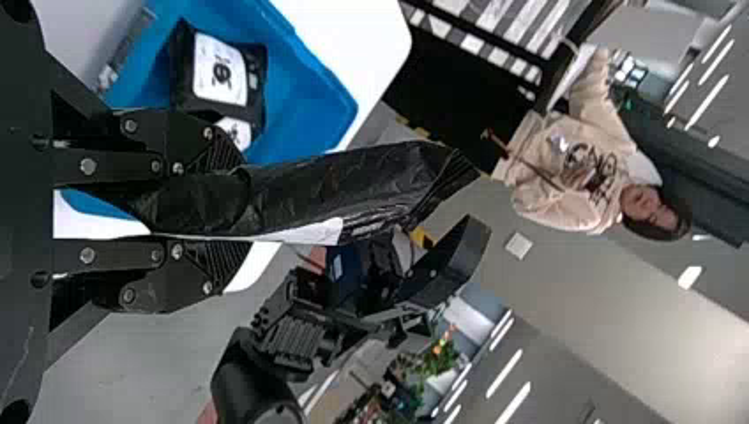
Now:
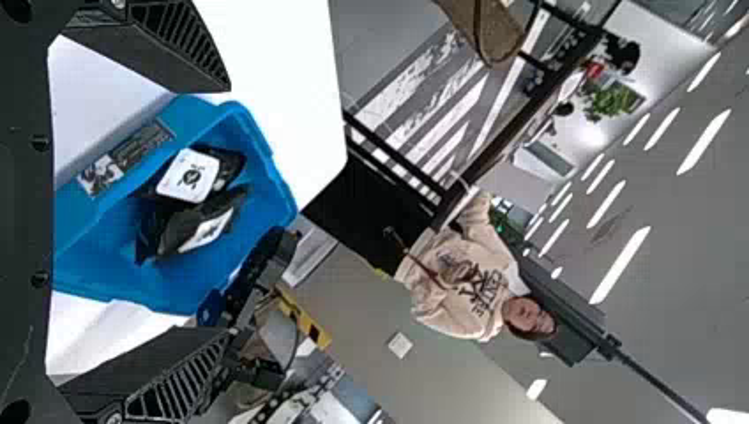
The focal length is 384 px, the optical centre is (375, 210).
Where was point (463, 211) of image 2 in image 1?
[574, 83]
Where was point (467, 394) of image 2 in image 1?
[600, 288]
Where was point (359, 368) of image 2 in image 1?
[478, 272]
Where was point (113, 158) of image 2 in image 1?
[113, 67]
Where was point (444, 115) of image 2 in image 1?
out of view
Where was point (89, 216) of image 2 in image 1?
hidden
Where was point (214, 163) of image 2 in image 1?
[236, 54]
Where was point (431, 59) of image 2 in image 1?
out of view
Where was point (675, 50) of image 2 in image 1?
out of view
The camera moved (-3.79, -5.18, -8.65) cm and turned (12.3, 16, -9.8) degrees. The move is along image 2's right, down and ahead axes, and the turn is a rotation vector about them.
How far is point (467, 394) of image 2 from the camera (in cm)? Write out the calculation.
In image 1: (600, 288)
Lens distortion: small
Corrected for the turn = (600, 288) rotated by (-12.3, -16, 9.8) degrees = (462, 393)
Disparity in x = 462 - 467 = -5 px, too small to triangulate
Depth by eye ~ 233.8 cm
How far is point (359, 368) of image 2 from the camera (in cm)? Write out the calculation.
In image 1: (478, 272)
Lens distortion: small
Corrected for the turn = (478, 272) rotated by (-12.3, -16, 9.8) degrees = (352, 366)
Disparity in x = 352 - 359 = -7 px, too small to triangulate
Depth by eye ~ 245.5 cm
